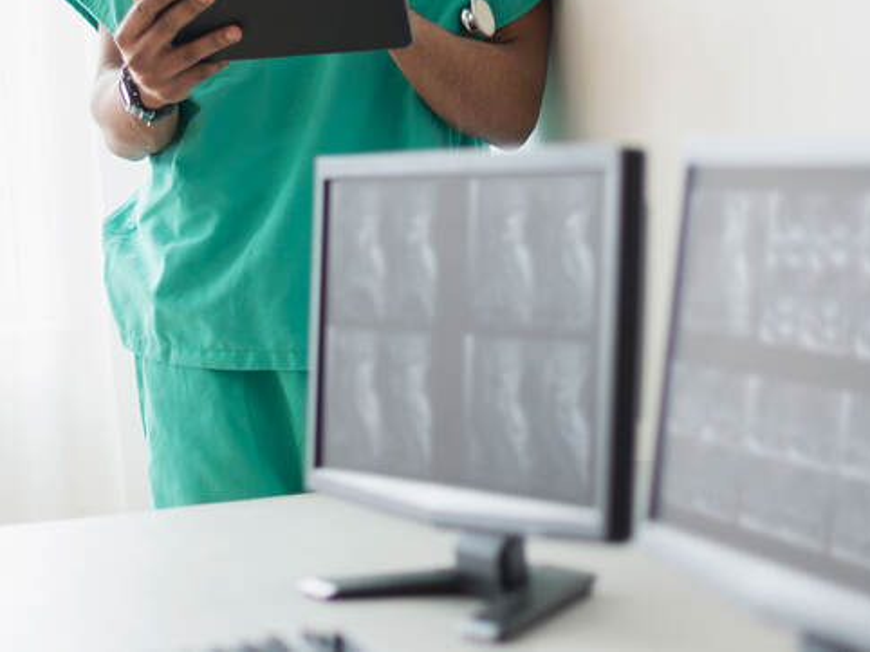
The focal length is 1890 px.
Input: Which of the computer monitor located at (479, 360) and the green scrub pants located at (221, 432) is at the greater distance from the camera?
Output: green scrub pants
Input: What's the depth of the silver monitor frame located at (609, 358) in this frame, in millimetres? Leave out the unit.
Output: 1470
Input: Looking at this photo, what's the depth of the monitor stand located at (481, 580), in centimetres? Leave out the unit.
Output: 158.3
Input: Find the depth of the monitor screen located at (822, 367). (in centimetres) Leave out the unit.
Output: 134.3
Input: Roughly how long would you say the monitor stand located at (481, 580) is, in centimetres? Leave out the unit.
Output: 24.1
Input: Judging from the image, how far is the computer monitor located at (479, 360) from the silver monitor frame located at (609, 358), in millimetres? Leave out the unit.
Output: 136
